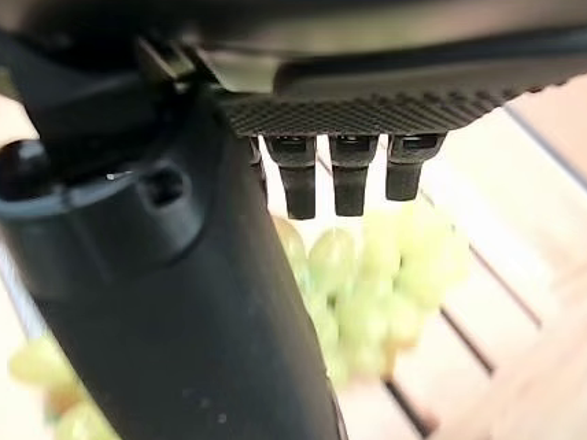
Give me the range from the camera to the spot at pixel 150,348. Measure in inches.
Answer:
about 2.4 inches
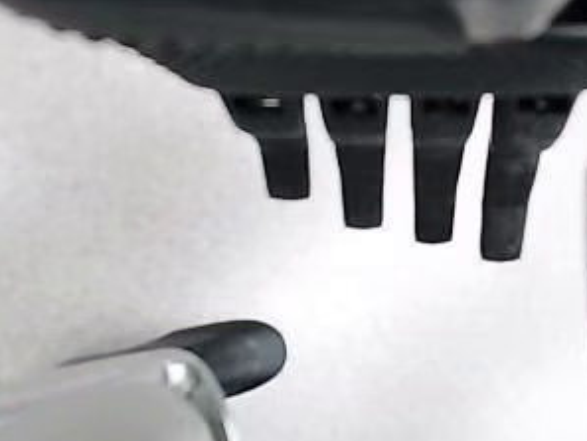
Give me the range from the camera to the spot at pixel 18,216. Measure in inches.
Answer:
about 19.7 inches
